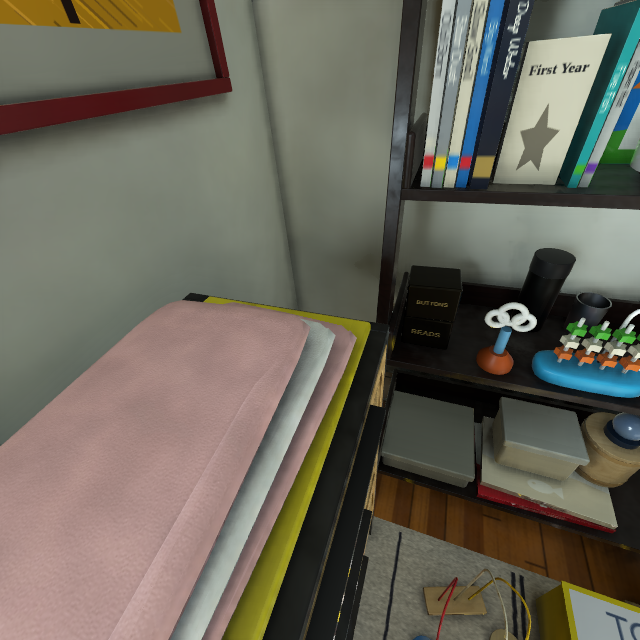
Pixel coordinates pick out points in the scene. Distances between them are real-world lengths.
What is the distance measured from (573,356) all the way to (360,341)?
600 millimetres

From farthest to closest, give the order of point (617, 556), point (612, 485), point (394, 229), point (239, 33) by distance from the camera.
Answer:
point (617, 556)
point (612, 485)
point (239, 33)
point (394, 229)

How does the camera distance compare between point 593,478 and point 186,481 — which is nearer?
point 186,481

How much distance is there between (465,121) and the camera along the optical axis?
52.1 cm

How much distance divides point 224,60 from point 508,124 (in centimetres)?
55.5

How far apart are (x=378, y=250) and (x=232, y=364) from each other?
791 millimetres

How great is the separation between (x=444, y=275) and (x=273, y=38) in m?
0.703

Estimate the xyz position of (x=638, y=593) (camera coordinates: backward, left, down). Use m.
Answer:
(-0.886, -0.894, 0.768)

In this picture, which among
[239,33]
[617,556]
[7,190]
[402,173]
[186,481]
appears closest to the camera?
[186,481]

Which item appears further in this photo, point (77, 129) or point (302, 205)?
point (302, 205)

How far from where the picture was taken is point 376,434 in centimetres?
38.3

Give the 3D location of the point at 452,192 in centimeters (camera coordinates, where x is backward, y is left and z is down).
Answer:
(-58.1, -24.4, -23.5)

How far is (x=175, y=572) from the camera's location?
19.0 cm

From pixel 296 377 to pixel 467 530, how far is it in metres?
1.064

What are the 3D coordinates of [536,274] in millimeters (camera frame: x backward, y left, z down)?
(-767, -526, -111)

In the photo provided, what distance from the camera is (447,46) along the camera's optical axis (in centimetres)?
47.3

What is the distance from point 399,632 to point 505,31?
1323 millimetres

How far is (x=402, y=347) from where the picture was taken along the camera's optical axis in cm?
84.9

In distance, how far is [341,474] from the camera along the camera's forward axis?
1.068 feet

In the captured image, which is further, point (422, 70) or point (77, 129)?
point (422, 70)

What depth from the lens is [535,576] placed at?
0.930m

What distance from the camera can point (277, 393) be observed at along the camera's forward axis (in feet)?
0.968

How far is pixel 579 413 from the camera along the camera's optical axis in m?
1.083
